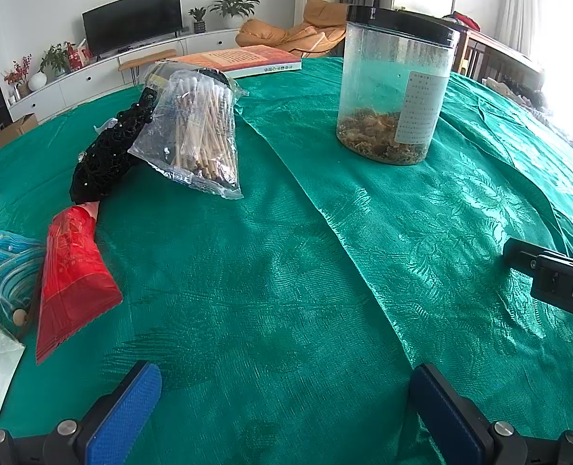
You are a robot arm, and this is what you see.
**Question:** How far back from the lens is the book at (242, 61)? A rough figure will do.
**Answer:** 16 inches.

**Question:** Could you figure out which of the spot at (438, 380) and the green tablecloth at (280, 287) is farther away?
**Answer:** The green tablecloth at (280, 287).

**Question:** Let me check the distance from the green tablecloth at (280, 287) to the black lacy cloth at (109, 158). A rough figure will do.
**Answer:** 5 inches.

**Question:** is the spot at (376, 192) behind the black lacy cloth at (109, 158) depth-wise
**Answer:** Yes.

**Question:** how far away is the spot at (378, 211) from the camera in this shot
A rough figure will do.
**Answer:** 7 inches.

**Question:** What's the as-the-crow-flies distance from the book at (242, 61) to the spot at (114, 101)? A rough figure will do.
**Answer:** 8 inches.

